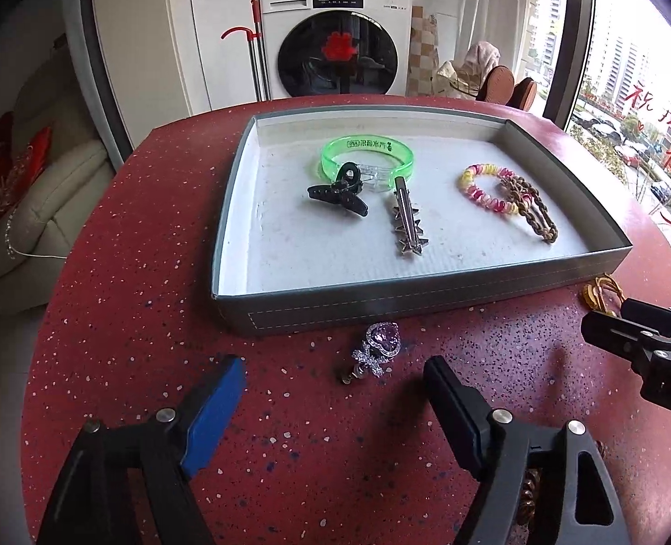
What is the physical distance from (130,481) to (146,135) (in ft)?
3.444

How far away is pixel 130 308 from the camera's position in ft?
0.479

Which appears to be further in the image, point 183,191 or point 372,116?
point 372,116

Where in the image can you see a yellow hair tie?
[600, 291]

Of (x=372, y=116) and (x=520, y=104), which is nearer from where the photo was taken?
(x=372, y=116)

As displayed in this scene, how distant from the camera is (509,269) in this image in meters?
0.115

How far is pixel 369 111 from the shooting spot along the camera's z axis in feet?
0.806

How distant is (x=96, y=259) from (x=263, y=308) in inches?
7.40

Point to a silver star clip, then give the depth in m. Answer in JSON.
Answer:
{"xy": [408, 220], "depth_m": 0.168}

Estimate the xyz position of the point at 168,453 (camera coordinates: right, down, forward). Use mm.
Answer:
(-43, 46, 52)

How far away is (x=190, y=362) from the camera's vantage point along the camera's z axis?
0.125 m

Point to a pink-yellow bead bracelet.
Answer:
[490,189]

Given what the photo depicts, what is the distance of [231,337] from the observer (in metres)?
0.134

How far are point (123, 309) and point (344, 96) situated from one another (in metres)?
0.396

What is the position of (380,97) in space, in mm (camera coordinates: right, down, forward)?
(69, -268, 368)

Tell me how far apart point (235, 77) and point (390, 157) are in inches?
42.75

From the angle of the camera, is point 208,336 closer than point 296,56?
Yes

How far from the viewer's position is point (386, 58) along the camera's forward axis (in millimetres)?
921

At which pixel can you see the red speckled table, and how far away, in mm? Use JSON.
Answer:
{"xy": [125, 291], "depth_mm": 154}

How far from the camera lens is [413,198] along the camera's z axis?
0.636ft

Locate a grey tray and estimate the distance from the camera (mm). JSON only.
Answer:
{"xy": [444, 300], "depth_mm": 130}

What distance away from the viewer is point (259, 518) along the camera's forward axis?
80 mm

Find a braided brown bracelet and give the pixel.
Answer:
(536, 209)
